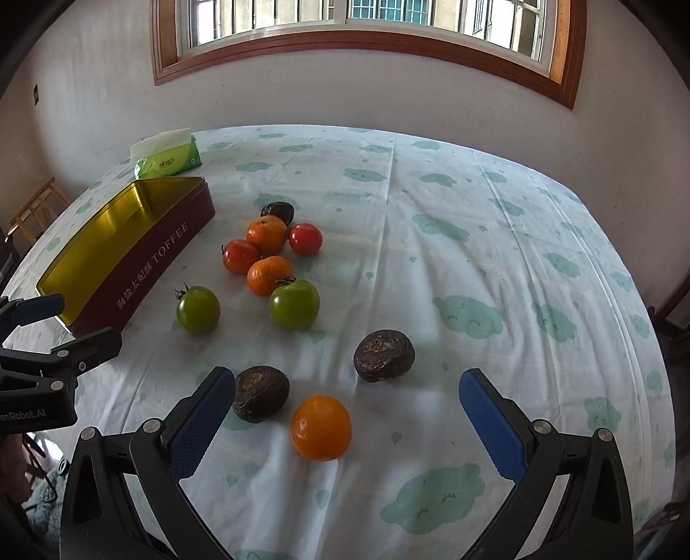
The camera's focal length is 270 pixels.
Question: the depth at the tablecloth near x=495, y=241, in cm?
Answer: about 28.7 centimeters

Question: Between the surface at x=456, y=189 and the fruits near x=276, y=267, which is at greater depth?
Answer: the surface at x=456, y=189

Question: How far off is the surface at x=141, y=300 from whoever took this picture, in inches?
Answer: about 8.3 inches

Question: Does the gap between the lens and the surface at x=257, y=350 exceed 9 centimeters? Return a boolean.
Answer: true

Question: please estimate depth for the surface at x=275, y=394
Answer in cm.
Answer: about 14.2 centimeters

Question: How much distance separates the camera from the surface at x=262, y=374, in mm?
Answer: about 150 millimeters

